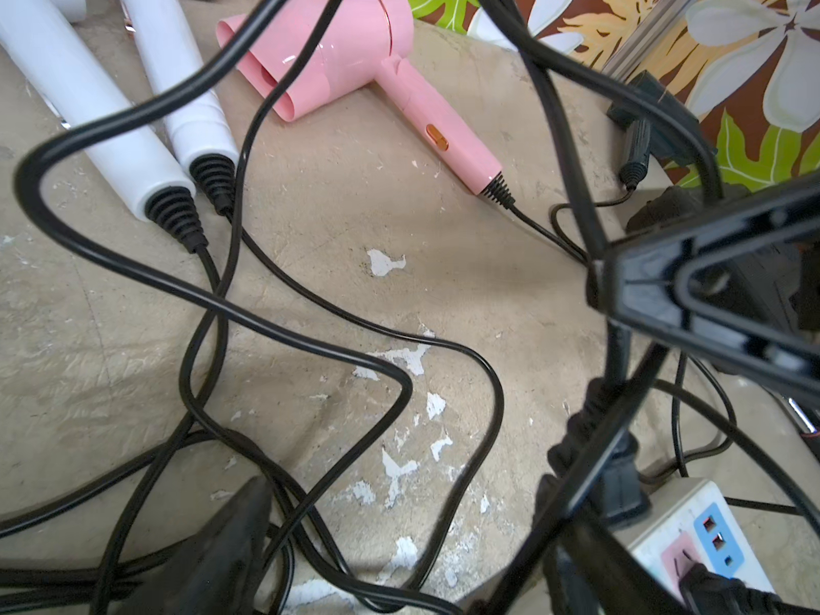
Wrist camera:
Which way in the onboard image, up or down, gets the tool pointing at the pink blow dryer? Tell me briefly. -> Up, in the camera frame.
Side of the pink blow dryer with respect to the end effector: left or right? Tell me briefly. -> left
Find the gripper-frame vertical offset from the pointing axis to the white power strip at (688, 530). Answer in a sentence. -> The gripper should go 13.0 centimetres down.
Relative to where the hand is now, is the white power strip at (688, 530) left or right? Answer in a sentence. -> Pretty sure it's right.
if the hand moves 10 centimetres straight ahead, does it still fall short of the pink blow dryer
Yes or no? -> Yes
